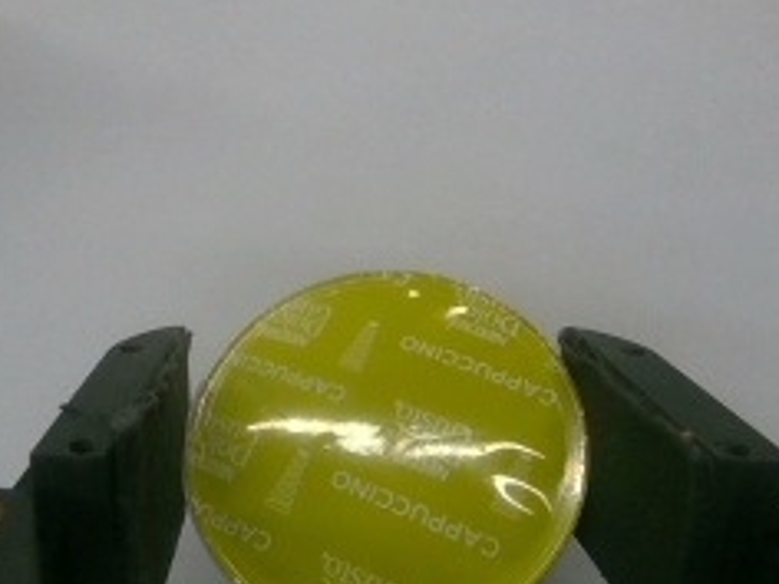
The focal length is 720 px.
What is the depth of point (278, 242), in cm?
16.7
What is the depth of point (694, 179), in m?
0.172
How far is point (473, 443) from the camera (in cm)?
8.3
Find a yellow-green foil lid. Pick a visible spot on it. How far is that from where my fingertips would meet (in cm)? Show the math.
Where the fingertips would meet: pixel (362, 371), depth: about 11.2 cm
Yellow-green foil lid: pixel (387, 450), depth: about 8.4 cm
Ahead = object depth - fingertip depth = 8.4 - 11.2 = -2.8 cm
Right of the fingertips: about 0.1 cm
Down from the fingertips: about 0.8 cm
Distance = sqrt(ahead^2 + right^2 + down^2) = sqrt((-2.8)^2 + 0.1^2 + 0.8^2) = 2.9 cm
